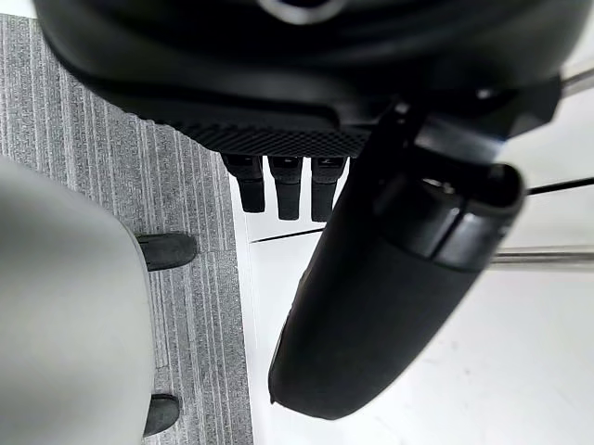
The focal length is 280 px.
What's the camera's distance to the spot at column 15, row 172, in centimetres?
11.2 centimetres
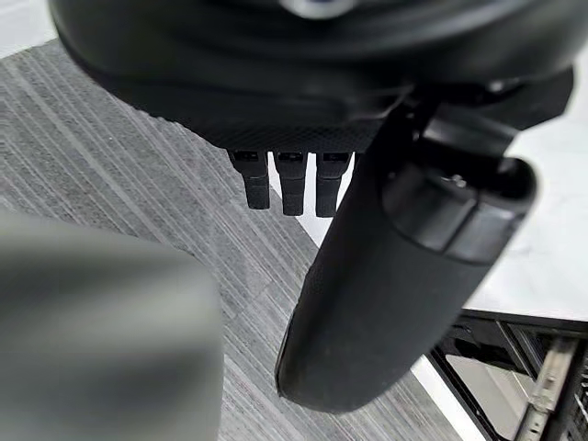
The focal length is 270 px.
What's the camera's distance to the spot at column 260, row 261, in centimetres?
63.2 centimetres
